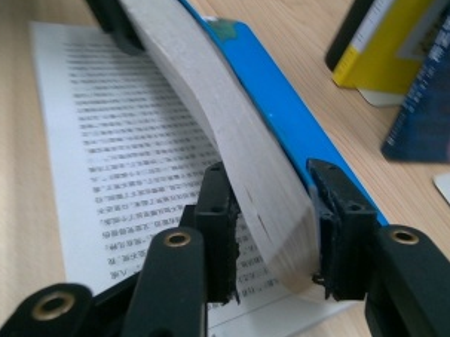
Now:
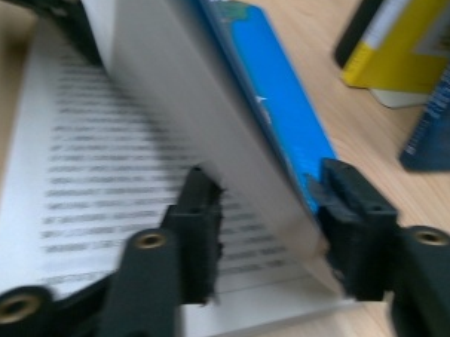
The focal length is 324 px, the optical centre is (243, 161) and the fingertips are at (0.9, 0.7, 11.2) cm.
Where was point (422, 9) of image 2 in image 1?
[401, 17]
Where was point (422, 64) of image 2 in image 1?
[404, 68]
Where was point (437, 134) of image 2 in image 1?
[414, 127]
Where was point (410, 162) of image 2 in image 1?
[391, 152]
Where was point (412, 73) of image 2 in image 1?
[395, 76]
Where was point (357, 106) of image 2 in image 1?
[346, 104]
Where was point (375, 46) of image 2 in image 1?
[360, 50]
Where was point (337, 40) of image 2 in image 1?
[329, 46]
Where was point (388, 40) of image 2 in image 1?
[372, 45]
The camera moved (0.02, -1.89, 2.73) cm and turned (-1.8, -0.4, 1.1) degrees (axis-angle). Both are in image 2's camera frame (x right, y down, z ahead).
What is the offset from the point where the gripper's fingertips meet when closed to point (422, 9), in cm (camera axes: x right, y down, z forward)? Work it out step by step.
In image 1: (401, 17)
Lens distortion: small
Without the rotation = (401, 17) rotated by (1.8, 0.4, -1.1) degrees = (403, 1)
Parallax in x = 403 - 422 = -19 px
Pixels from centre = 403 - 243 = 160 px
Depth = (focal length · move right - pixels from centre · move ahead) / parallax = (324 · 0.02 - 160 · 2.73) / (-19) = (6.48 - 436.8) / (-19) = -430.32 / (-19) = 22.6 cm
Right of the camera ≈ 12.6 cm
Down from the camera ≈ -10.8 cm
Offset = (right, down, depth) - fingertips = (12.6, -10.8, 22.6) - (0.9, 0.7, 11.2) = (11.7, -11.5, 11.4) cm
Between the fingers? no
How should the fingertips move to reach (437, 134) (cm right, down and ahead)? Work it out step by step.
In image 1: (414, 127)
Lens distortion: small
Without the rotation = (414, 127) rotated by (1.8, 0.4, -1.1) degrees = (417, 113)
Parallax in y = 113 - 134 = -21 px
Pixels from centre = 113 - 161 = -48 px
Depth = (focal length · move down - pixels from centre · move ahead) / parallax = (324 · (-1.89) - (-48) · 2.73) / (-21) = (-612.36 - (-131.04)) / (-21) = -481.32 / (-21) = 22.9 cm
Right of the camera ≈ 13.9 cm
Down from the camera ≈ -1.9 cm
Offset = (right, down, depth) - fingertips = (13.9, -1.9, 22.9) - (0.9, 0.7, 11.2) = (13.0, -2.6, 11.7) cm
Between the fingers? no
